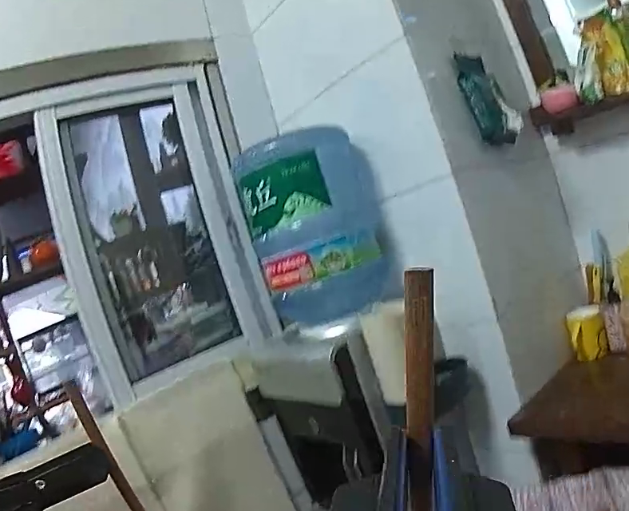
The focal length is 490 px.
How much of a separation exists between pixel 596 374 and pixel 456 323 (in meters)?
0.318

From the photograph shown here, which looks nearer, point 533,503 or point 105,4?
point 533,503

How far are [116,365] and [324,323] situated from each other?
467 mm

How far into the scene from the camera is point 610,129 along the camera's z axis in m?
0.969

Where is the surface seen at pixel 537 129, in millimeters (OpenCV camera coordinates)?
(540, -329, 1111)

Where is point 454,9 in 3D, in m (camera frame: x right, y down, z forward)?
(0.293, -0.579, 1.007)

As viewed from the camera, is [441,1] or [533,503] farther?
[441,1]

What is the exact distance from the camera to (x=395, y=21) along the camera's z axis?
2.960ft

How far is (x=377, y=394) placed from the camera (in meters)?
0.892

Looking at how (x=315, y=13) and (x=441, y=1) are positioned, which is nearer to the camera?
(x=441, y=1)

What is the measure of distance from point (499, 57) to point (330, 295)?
709 mm

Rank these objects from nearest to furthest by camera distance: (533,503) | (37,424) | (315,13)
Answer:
(533,503), (37,424), (315,13)

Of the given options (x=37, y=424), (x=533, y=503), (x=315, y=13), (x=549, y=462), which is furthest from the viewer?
(x=315, y=13)

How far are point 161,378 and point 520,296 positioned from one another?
805 mm

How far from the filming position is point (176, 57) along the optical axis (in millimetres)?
1175

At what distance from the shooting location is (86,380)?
42.00 inches

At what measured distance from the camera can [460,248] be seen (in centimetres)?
92.4

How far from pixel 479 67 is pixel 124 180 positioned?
2.791 feet

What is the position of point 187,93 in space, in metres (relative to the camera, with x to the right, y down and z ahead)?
(-0.339, -0.416, 1.194)

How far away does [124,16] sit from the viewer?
1.104m

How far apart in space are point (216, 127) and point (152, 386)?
641 mm

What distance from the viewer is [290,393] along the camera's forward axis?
3.286ft

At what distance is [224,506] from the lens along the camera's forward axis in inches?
39.95
